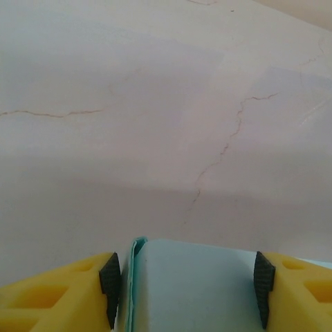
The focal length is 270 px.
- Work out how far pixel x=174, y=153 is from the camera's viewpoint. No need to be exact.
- 24 cm
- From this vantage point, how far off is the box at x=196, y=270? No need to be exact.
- 8 cm
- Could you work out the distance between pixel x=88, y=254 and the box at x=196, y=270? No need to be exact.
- 11 cm
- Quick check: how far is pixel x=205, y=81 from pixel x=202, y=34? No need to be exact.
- 9 cm
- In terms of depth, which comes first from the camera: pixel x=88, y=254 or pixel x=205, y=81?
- pixel x=88, y=254
